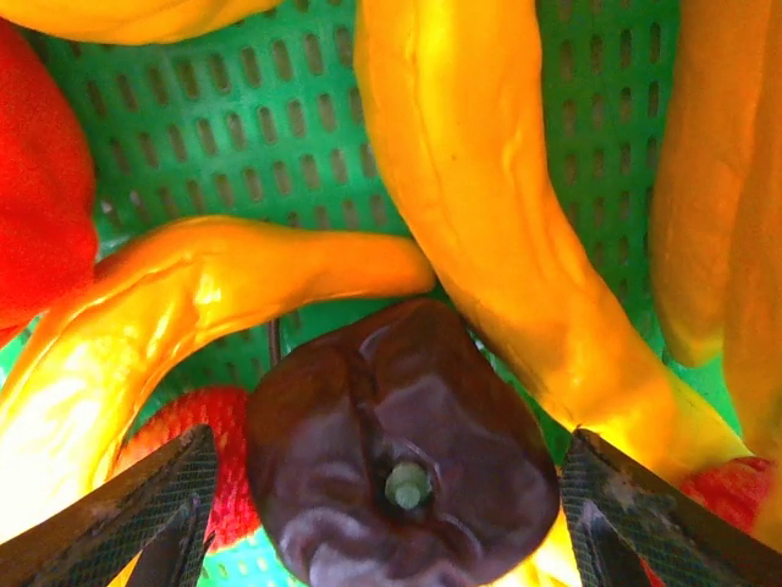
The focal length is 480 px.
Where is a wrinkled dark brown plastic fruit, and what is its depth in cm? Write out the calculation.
Position in the image: (400, 467)
Endpoints: (262, 521), (526, 406)
Span in pixels = √((526 - 262)² + (521 - 406)²) = 288 px
Physical span ≈ 5.2 cm
Depth = focal length · physical span / span in pixels = 480 · 5.2 / 288 = 8.7 cm
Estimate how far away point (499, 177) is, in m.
0.078
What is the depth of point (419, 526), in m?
0.080
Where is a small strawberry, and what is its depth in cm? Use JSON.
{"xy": [215, 406], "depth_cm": 10.7}
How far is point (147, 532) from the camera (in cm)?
7.1
